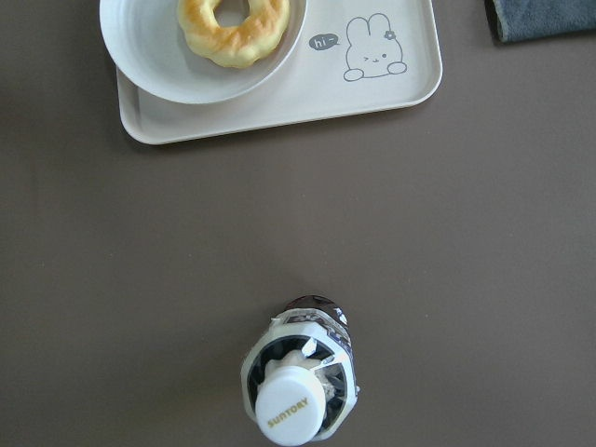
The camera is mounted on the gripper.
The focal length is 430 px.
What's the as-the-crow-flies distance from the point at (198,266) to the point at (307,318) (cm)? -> Roughly 19.1 cm.
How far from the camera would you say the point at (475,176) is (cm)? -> Looks like 39.6 cm.
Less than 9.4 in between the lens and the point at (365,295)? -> nope
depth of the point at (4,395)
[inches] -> 16.3 in, roughly.
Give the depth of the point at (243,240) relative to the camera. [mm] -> Close to 409 mm.
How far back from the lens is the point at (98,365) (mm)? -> That's 409 mm.
